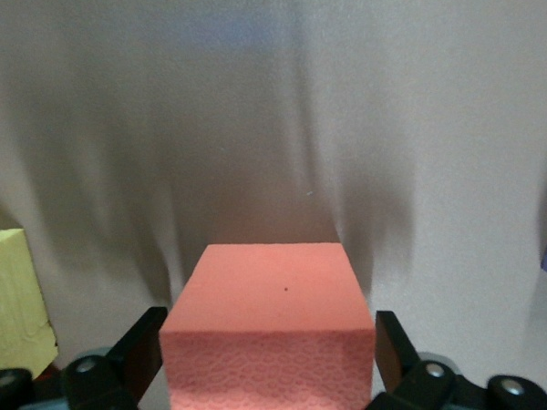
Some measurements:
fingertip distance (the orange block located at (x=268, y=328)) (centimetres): 7
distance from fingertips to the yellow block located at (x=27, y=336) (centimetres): 10
